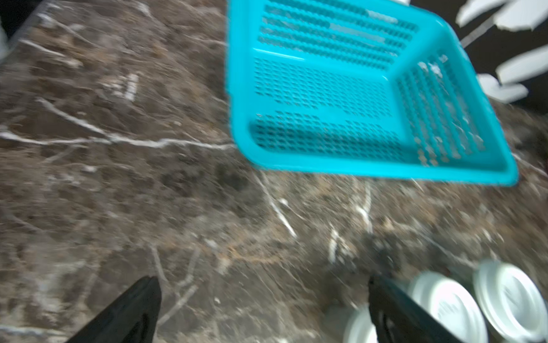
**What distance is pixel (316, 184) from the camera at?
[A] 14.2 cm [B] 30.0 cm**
B

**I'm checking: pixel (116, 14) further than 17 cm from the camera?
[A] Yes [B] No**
A

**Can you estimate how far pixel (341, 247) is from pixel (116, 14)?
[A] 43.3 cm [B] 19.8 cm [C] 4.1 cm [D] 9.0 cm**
A

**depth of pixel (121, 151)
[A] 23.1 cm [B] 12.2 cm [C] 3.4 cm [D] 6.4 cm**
A

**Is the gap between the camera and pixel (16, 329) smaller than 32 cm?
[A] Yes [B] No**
A

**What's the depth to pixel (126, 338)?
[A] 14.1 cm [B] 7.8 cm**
B

